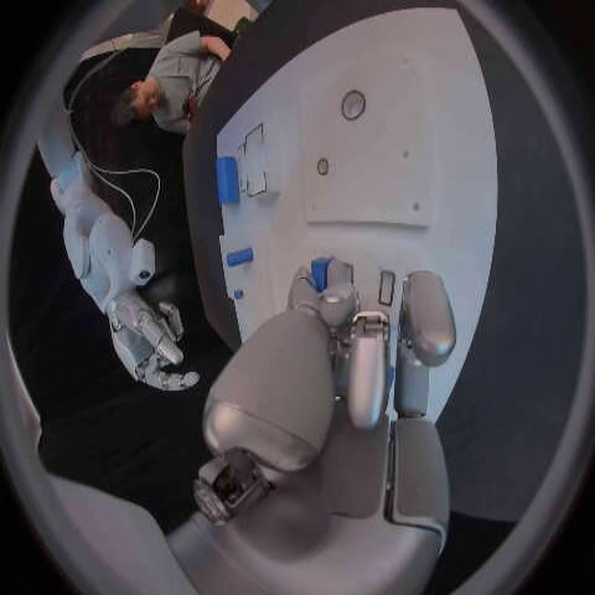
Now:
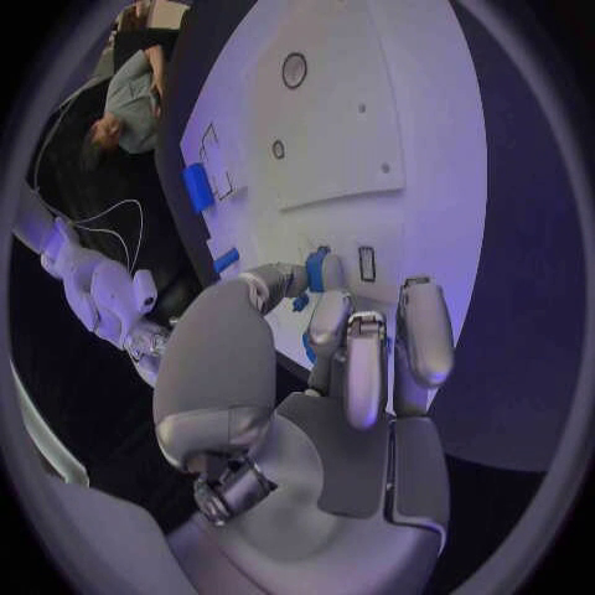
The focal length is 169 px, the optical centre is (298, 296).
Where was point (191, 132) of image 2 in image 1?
[233, 126]
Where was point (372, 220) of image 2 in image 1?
[396, 249]
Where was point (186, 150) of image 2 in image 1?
[221, 143]
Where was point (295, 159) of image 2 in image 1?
[338, 179]
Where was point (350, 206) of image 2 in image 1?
[378, 233]
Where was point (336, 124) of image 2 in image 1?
[381, 160]
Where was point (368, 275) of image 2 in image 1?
[386, 299]
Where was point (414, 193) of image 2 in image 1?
[435, 233]
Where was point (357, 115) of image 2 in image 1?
[400, 159]
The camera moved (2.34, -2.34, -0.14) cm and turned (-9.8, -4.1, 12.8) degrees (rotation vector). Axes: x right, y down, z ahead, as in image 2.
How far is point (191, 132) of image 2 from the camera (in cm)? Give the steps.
In image 1: (233, 126)
Lens distortion: too large to triangulate
Estimated depth ≈ 17.7 cm
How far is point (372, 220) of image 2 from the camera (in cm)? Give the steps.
In image 1: (396, 249)
Lens distortion: too large to triangulate
Estimated depth ≈ 10.3 cm
